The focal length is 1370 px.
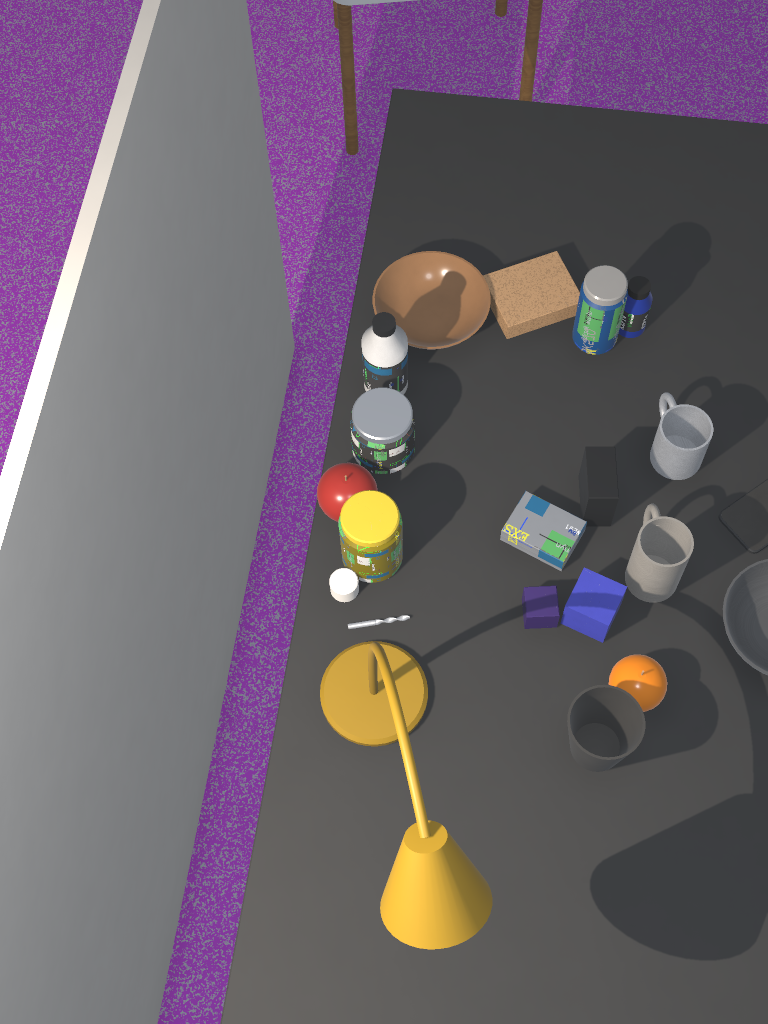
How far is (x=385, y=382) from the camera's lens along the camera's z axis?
5.937ft

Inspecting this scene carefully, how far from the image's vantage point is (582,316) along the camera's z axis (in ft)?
5.967

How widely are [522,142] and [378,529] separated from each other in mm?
738

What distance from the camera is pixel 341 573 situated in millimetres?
1715

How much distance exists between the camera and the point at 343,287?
2.893 meters

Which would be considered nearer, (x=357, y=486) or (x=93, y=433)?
(x=93, y=433)

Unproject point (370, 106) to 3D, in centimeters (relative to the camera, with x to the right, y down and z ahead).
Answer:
(-3.1, -92.2, 311.1)

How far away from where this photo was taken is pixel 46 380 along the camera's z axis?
52.91 inches

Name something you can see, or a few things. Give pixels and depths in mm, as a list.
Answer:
- jar (371, 535): 1636 mm
- cylinder (344, 584): 1708 mm

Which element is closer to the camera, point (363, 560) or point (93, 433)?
point (93, 433)

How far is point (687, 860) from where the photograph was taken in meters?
1.578

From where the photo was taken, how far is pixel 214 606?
2.309 m

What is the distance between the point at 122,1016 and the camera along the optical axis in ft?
6.534

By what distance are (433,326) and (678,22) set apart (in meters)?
1.696

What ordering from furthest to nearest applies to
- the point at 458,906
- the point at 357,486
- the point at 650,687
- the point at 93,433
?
the point at 357,486 → the point at 650,687 → the point at 93,433 → the point at 458,906

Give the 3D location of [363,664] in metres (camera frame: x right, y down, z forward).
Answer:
(-0.025, 0.186, 1.672)

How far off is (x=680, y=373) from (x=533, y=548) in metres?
0.348

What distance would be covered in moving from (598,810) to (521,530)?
0.360m
